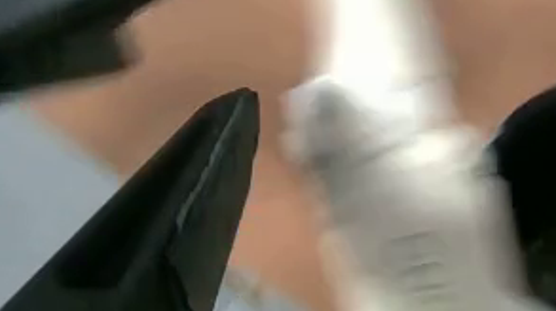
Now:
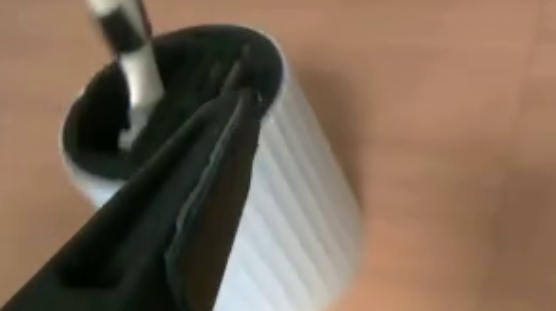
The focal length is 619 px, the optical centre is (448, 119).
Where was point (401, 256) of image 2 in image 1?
out of view
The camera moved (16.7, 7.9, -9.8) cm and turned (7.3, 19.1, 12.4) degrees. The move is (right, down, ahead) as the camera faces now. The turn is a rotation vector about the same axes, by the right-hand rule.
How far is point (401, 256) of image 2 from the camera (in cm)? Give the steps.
In image 1: out of view, so can't triangulate
Depth by eye ~ 54.8 cm
